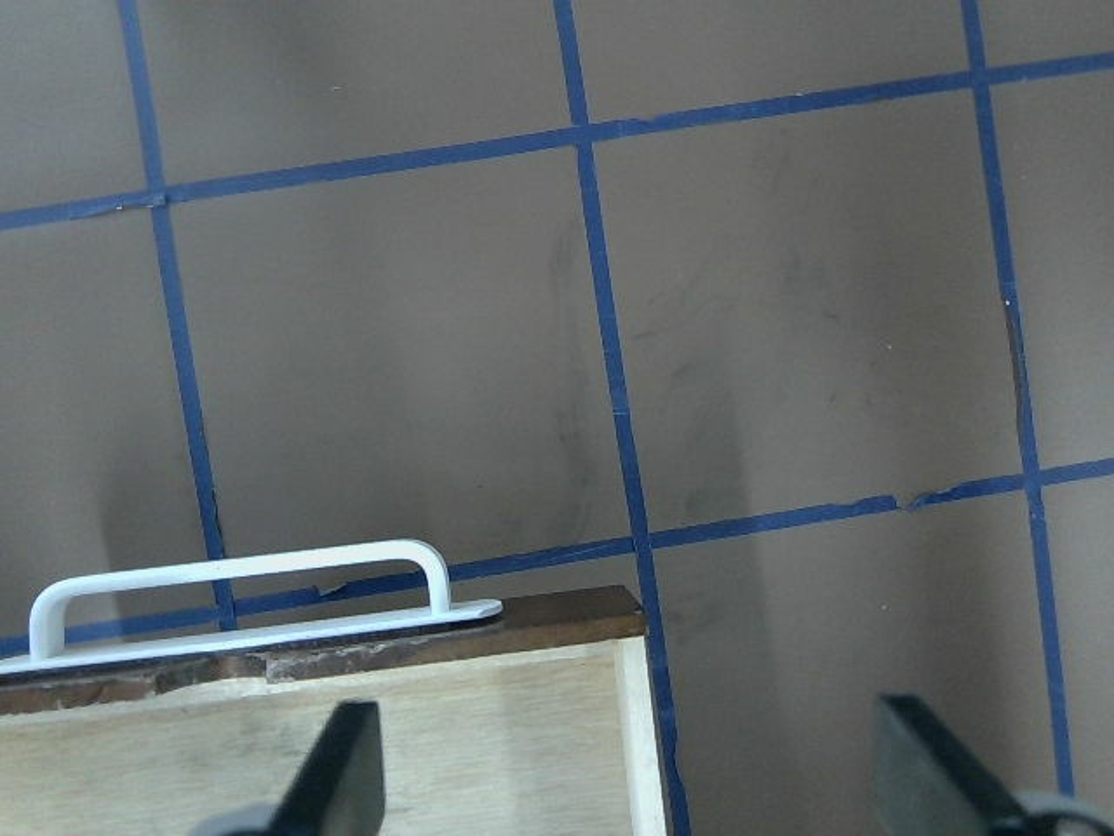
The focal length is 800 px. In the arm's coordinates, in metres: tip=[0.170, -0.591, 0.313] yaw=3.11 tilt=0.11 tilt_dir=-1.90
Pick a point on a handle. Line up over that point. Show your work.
Handle: at (47, 610)
Where the gripper would land: (566, 525)
Offset right in the picture ≈ -0.212 m
Offset up in the picture ≈ -0.011 m
Picture right, in the arm's axes = (cos(yaw), sin(yaw)) = (cos(3.11), sin(3.11)) = (-1.000, 0.032)
Picture up, in the arm's axes = (-sin(yaw), cos(yaw)) = (-0.032, -1.000)
Move = offset right * picture right + offset up * picture up = -0.212 * (-1.000, 0.032) + (-0.011) * (-0.032, -1.000) = (0.212, 0.004) m
New position = tip + move = (0.170, -0.591) + (0.212, 0.004) = (0.382, -0.587) m
Length of the move = sqrt(0.212^2 + 0.004^2) = 0.212 m
Lined up before the move (within 0.02 m)? 0.212 >= 0.02, so no
